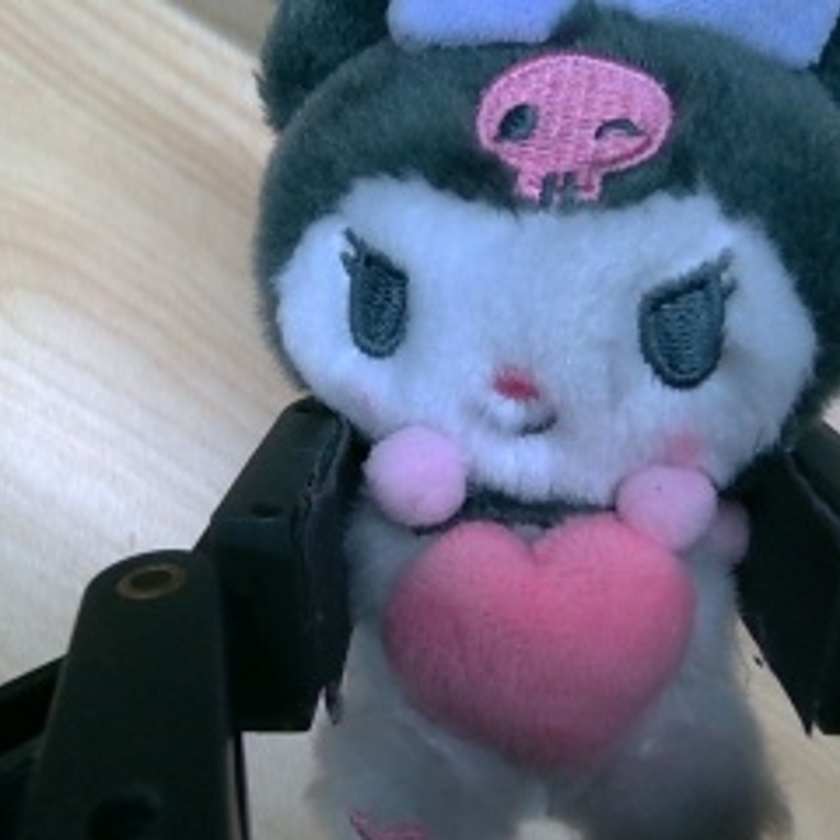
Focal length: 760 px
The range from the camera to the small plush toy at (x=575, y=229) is 7 centimeters.
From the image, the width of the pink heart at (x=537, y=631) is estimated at 3 centimeters.
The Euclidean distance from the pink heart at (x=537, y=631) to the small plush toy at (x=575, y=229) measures 4 centimeters.
